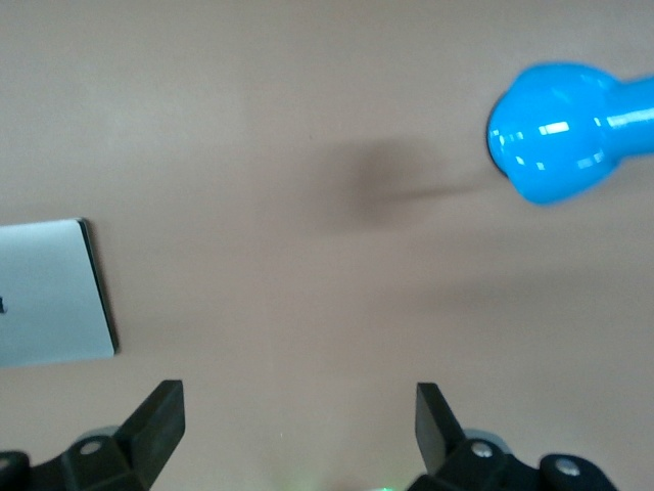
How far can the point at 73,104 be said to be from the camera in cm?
52.3

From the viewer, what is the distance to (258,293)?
1.912 feet

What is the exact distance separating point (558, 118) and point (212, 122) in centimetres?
41.0

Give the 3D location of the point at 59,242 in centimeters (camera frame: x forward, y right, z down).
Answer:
(55.5, -38.2, -0.6)

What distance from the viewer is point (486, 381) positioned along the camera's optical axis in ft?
2.032

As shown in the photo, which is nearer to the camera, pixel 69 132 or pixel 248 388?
pixel 69 132

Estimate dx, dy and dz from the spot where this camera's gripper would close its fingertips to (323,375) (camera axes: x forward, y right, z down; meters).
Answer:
(0.450, 0.001, 0.140)

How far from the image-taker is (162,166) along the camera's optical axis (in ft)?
1.778

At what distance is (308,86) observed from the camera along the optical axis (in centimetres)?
52.2

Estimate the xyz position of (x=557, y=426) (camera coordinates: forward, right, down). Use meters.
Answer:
(0.639, 0.372, 0.292)

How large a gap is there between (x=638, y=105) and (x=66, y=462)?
1.194ft

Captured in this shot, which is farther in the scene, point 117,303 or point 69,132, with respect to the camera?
point 117,303

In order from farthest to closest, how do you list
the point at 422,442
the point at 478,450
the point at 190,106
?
the point at 190,106
the point at 422,442
the point at 478,450

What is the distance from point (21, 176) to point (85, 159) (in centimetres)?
9.3

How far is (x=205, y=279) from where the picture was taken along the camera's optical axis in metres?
0.577

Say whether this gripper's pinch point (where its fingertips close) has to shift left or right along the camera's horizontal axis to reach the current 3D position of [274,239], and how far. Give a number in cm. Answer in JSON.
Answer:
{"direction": "left", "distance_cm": 6.8}

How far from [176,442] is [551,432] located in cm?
69.2

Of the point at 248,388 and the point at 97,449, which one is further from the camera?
the point at 248,388

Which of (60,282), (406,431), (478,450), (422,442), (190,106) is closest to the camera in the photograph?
(478,450)

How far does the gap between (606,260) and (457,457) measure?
608 mm

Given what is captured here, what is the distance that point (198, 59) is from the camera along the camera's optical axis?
1.684ft

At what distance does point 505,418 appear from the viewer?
0.634 metres

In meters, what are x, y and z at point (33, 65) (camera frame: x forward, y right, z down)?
(0.512, -0.387, -0.236)

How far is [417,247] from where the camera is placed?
57.1cm

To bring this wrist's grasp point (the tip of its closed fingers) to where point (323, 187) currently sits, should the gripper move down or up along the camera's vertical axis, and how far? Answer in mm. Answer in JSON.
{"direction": "up", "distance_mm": 142}

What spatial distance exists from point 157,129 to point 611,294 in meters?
0.699

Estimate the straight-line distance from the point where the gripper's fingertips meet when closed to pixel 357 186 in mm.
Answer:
417
